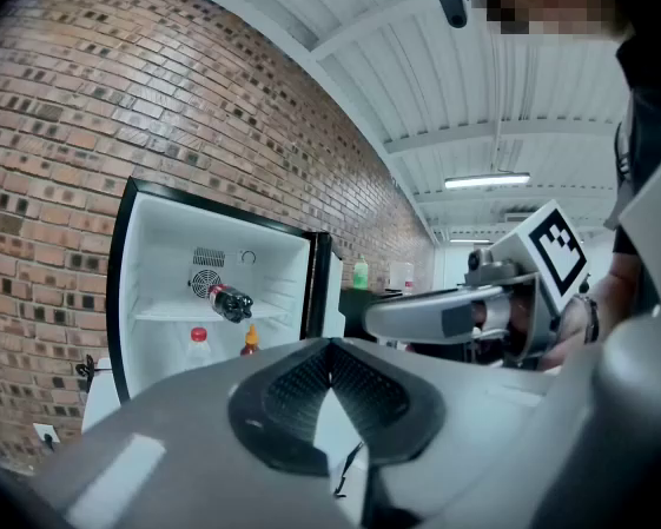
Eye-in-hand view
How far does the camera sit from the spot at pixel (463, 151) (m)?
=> 1.84 m.
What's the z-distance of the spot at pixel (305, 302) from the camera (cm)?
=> 46 cm.
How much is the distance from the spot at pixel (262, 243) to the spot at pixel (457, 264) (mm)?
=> 5320 mm.
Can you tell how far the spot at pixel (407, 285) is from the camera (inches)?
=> 68 in.
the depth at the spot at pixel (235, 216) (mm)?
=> 303 mm.
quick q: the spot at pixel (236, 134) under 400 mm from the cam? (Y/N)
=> N.
